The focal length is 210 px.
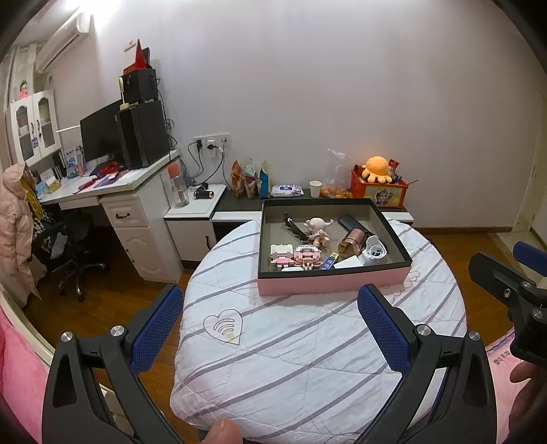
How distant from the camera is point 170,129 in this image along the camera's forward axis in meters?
1.204

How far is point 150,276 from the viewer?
123.3 centimetres

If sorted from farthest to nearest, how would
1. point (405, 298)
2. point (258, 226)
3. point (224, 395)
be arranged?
point (258, 226) → point (405, 298) → point (224, 395)

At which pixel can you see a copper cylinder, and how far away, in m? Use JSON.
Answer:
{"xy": [350, 242], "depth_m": 0.384}

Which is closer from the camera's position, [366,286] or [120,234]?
[366,286]

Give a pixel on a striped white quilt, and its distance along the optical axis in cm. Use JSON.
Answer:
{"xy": [307, 342], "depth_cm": 27.4}

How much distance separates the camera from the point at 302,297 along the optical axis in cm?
34.3

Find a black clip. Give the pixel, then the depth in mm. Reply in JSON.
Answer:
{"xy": [294, 229], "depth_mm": 471}

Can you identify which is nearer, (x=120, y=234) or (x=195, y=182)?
(x=120, y=234)

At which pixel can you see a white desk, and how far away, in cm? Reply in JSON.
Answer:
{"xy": [113, 192], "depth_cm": 85.9}

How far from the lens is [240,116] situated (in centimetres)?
114.2

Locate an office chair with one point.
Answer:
(74,245)

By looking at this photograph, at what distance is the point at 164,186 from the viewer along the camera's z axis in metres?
1.122

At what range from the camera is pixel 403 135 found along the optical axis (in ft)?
3.532

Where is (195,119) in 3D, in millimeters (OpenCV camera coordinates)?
(-462, -672, 1161)

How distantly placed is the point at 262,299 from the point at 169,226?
1.007 metres

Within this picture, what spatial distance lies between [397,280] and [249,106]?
3.819ft

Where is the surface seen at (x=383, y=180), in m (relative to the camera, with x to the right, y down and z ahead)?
(0.652, -0.255, 1.057)

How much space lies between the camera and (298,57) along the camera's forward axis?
2.956ft

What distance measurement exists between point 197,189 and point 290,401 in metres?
1.270

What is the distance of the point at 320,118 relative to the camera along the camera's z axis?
1103 millimetres

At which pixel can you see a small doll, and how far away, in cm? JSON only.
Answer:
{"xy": [317, 231], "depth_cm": 44.8}

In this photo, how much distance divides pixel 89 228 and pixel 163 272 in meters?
0.772
